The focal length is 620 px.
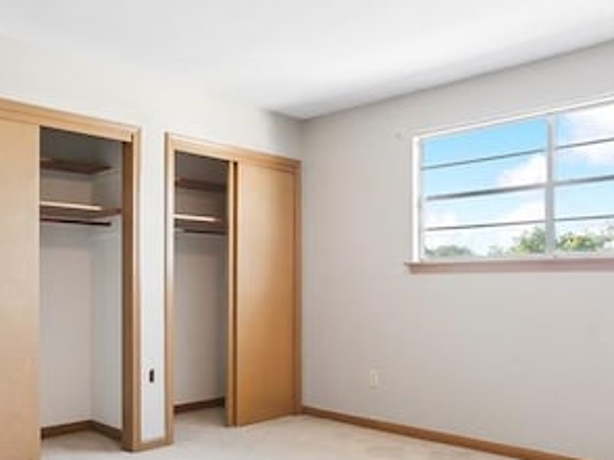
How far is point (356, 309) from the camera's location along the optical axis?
5.00m

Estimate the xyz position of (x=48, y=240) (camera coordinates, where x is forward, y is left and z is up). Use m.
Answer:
(4.50, 1.92, -0.08)

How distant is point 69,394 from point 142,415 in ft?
2.66

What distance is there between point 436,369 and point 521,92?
1.94 m

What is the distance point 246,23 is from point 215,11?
0.74 ft

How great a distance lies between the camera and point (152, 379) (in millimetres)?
4145

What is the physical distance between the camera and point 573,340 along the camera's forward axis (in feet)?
12.8

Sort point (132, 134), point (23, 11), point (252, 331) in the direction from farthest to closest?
point (252, 331) → point (132, 134) → point (23, 11)

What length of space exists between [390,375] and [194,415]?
172 centimetres

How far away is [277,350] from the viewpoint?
5.16 meters

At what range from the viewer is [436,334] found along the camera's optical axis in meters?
4.53

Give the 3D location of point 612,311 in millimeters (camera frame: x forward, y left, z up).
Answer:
(3774, -1771, -493)

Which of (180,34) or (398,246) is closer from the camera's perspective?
(180,34)

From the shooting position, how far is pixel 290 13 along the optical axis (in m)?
3.42

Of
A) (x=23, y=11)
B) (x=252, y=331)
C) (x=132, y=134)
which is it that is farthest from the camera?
(x=252, y=331)

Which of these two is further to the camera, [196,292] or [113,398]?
[196,292]

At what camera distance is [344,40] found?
12.5 ft

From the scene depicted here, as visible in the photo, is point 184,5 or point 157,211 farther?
point 157,211

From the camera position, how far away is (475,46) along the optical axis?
397 centimetres

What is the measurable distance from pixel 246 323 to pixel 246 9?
244 cm

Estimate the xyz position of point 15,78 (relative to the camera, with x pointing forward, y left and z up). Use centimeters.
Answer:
(359, 169, 87)

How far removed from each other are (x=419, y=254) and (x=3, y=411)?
3.04 meters

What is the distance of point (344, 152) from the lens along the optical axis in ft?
17.1
